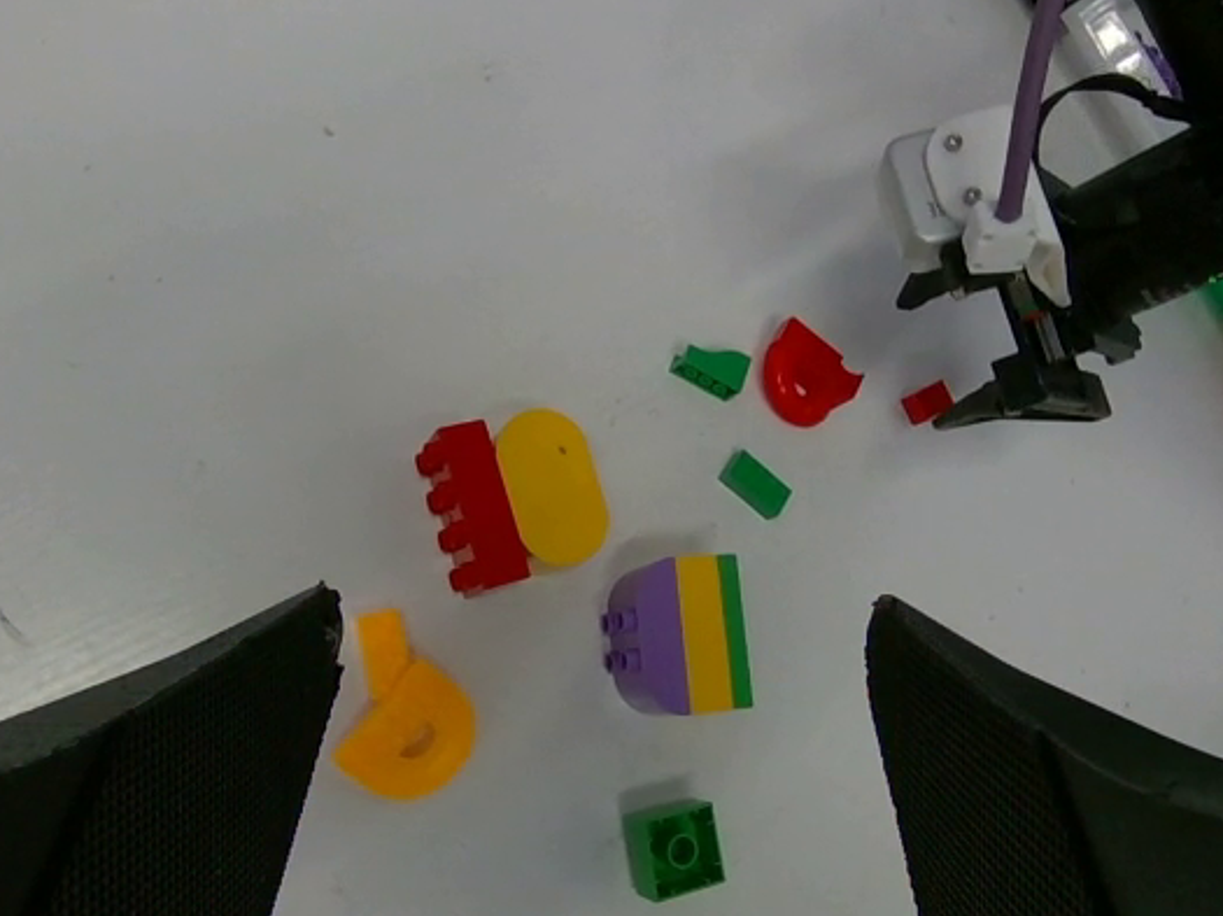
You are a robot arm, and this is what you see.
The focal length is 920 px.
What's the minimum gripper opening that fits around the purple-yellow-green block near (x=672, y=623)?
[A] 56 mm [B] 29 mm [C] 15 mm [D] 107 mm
A
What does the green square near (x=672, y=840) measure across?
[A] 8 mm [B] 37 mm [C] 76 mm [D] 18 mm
B
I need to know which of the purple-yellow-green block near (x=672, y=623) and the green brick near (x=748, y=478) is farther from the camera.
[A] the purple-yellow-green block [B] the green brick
B
